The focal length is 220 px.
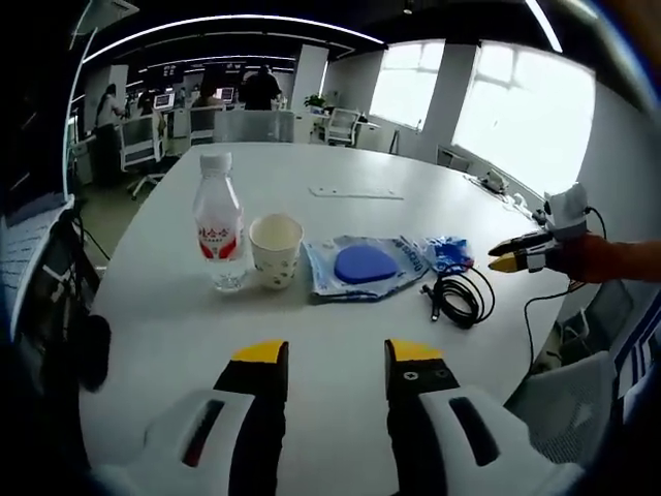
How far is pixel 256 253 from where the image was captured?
0.24 meters

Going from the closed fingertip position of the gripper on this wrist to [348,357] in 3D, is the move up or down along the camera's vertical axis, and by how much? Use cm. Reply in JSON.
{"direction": "down", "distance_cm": 7.5}

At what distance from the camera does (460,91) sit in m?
2.05

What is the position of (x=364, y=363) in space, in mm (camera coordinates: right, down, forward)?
(31, 133, 222)

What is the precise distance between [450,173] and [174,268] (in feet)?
5.07

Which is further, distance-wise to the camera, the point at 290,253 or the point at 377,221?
the point at 377,221

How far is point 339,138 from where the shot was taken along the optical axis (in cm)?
309.3

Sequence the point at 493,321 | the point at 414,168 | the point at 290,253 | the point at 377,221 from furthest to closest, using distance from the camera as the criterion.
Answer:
1. the point at 414,168
2. the point at 377,221
3. the point at 493,321
4. the point at 290,253

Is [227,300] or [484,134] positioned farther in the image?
[484,134]

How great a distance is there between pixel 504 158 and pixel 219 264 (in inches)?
112.56

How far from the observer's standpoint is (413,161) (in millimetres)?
1204

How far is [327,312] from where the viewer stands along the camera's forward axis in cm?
27.1

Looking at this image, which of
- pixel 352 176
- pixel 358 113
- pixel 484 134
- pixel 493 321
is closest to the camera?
pixel 493 321

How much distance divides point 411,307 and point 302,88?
237.08 inches

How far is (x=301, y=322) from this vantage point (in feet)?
0.82

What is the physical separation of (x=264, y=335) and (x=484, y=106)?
124.74 inches

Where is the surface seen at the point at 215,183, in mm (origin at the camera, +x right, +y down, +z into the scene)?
(-117, -60, 181)

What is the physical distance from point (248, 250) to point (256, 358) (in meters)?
0.27

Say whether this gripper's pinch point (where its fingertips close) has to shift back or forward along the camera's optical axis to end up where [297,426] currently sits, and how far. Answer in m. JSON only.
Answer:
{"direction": "forward", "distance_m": 0.028}

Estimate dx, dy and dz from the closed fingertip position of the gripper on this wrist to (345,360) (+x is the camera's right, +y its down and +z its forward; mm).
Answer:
(12, 78, 98)

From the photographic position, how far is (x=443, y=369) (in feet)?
0.24

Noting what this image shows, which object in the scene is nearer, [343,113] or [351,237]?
[351,237]

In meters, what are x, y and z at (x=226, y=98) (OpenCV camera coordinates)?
(-1.583, -2.118, 2.308)

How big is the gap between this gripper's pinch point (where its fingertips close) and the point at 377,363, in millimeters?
140

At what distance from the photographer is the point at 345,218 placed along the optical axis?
472 millimetres

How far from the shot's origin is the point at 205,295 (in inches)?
9.66

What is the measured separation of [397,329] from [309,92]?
606.2 centimetres
